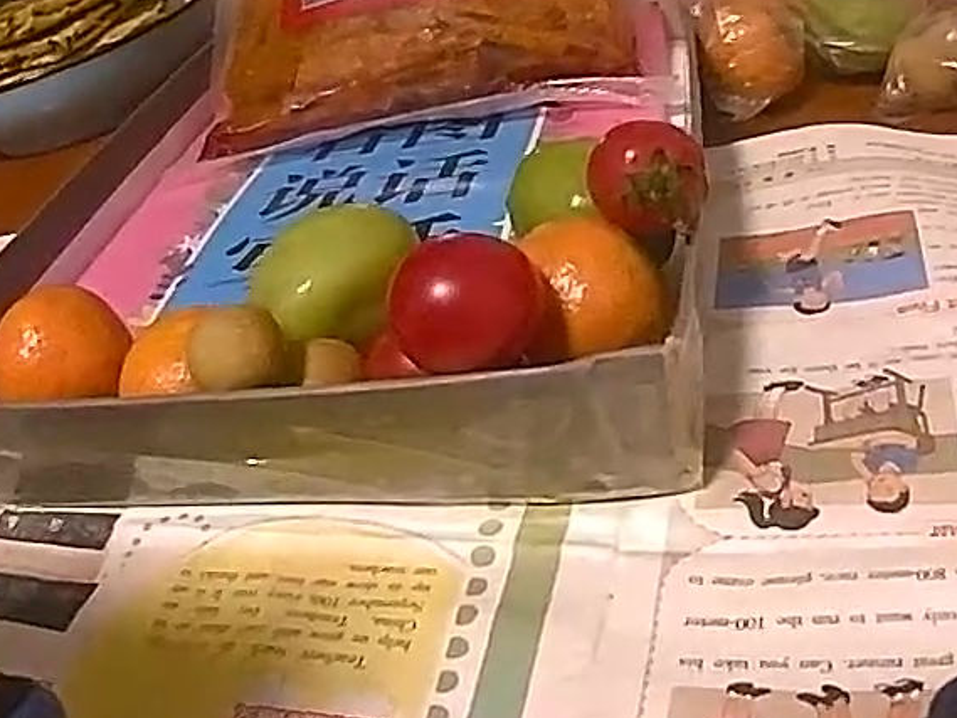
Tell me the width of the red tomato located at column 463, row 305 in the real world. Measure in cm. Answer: 3.3cm.
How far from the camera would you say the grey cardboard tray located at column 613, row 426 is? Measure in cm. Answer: 21.4cm.
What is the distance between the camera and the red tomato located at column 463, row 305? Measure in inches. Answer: 8.1in.
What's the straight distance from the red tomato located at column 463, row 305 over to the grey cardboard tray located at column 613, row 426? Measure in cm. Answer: 4.0cm.
